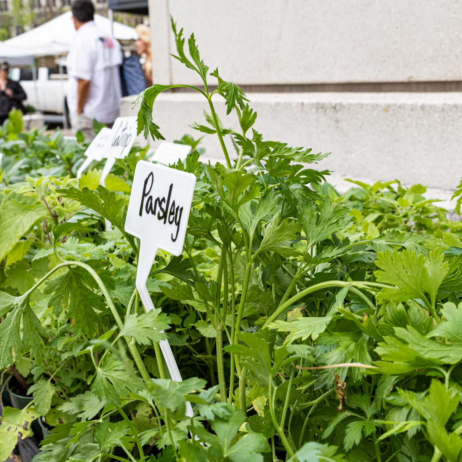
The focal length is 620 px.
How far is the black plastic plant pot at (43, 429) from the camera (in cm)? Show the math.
Edge pixels: (38, 417), (48, 435)
Actual size ≈ 3.7 cm
Size in the image = sqrt((48 - 38)^2 + (435 - 417)^2) = 21 px
Distance = focal length * actual size / size in the image = 620 * 3.7 / 21 = 109.2 cm
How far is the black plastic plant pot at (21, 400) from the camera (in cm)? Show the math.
Edge pixels: (8, 392), (33, 399)
Actual size ≈ 4.9 cm
Size in the image = sqrt((33 - 8)^2 + (399 - 392)^2) = 26 px
Distance = focal length * actual size / size in the image = 620 * 4.9 / 26 = 116.8 cm
